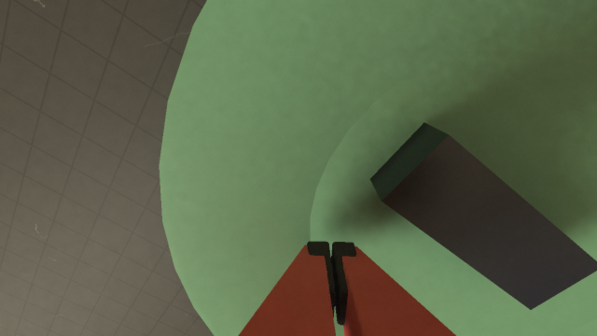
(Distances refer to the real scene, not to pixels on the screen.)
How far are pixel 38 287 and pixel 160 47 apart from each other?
0.457 feet

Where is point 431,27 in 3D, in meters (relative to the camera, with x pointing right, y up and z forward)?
(0.036, 0.038, 0.067)

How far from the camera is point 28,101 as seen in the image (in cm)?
8.8

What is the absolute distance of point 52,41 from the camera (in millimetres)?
80

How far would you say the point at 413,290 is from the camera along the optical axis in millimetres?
107

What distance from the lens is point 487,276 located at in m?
0.082

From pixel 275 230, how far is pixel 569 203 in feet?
0.347

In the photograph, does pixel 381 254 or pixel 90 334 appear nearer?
pixel 381 254

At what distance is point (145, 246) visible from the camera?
11.0 centimetres

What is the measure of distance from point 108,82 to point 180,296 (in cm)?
10.0

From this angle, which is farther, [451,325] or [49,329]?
[49,329]

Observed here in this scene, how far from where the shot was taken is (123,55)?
0.080 meters

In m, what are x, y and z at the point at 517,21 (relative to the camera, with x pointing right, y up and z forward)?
(0.060, 0.040, 0.067)

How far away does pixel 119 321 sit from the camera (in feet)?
0.428

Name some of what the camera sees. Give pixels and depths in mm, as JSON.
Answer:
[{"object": "plate", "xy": [340, 110], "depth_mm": 77}, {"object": "block", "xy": [479, 217], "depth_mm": 74}]

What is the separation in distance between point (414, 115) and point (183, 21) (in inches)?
3.07

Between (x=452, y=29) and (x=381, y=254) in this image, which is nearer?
(x=452, y=29)

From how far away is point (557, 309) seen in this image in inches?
4.19
